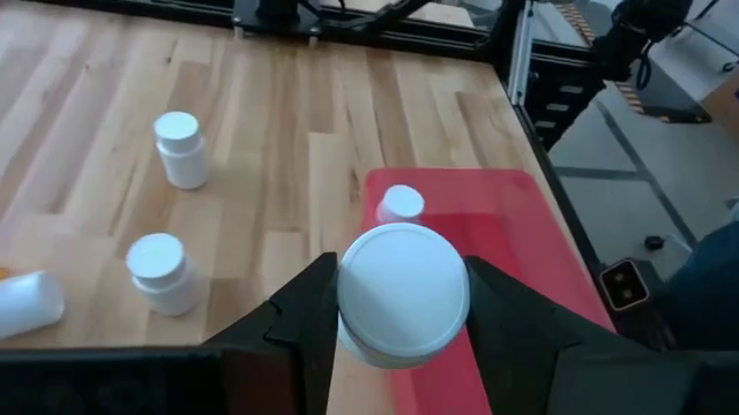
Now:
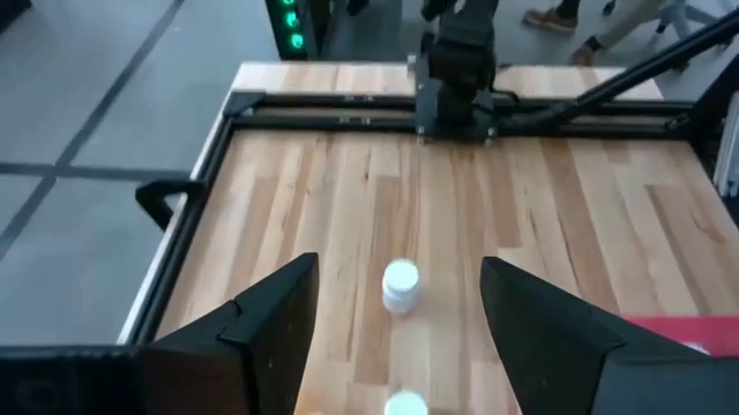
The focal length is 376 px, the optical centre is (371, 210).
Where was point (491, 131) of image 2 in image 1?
[314, 30]
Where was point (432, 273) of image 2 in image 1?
[233, 152]
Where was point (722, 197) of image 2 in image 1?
[513, 106]
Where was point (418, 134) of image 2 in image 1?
[235, 24]
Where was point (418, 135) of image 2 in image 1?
[235, 26]
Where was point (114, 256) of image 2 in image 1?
out of view
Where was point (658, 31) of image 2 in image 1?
hidden
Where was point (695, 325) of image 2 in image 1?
[473, 177]
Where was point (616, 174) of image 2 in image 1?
[431, 82]
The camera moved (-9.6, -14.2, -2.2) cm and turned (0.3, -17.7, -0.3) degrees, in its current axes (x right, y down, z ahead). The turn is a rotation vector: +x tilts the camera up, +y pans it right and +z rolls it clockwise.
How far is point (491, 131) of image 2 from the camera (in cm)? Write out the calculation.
In image 1: (314, 30)
Lens distortion: small
With the camera's turn undone = (314, 30) rotated by (-0.3, 17.7, 0.3) degrees = (432, 32)
Disparity in y = 32 - 131 = -99 px
Pixels from centre = 32 - 210 = -178 px
Depth = (focal length * move down - pixels from centre * move ahead) / disparity = (376 * (-14.2) - (-178) * (-2.2)) / (-99) = (-5339.2 - 391.6) / (-99) = -5730.8 / (-99) = 57.9 cm
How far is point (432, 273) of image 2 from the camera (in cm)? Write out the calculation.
In image 1: (233, 152)
Lens distortion: small
With the camera's turn undone = (233, 152) rotated by (-0.3, 17.7, 0.3) degrees = (355, 157)
Disparity in y = 157 - 273 = -116 px
Pixels from centre = 157 - 210 = -53 px
Depth = (focal length * move down - pixels from centre * move ahead) / disparity = (376 * (-14.2) - (-53) * (-2.2)) / (-116) = (-5339.2 - 116.6) / (-116) = -5455.8 / (-116) = 47.0 cm
